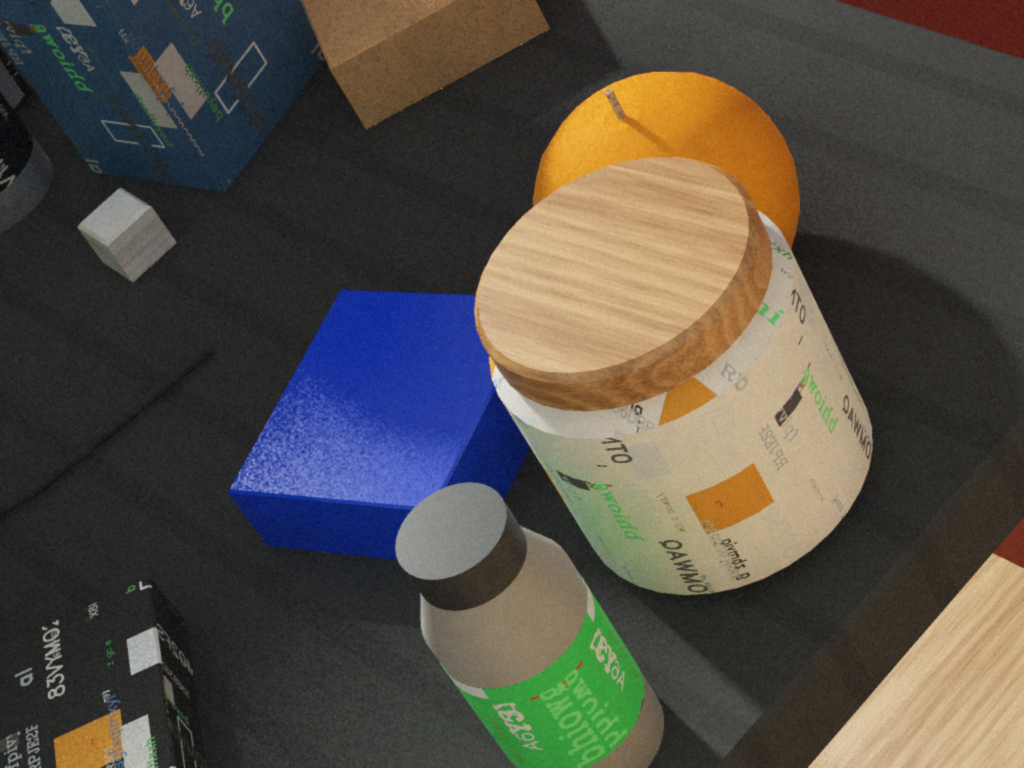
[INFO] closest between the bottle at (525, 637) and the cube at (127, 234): The bottle
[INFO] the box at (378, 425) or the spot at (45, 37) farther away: The spot at (45, 37)
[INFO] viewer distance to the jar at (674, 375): 66.5 cm
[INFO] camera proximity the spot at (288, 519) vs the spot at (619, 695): The spot at (619, 695)
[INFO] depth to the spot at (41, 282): 95.2 cm
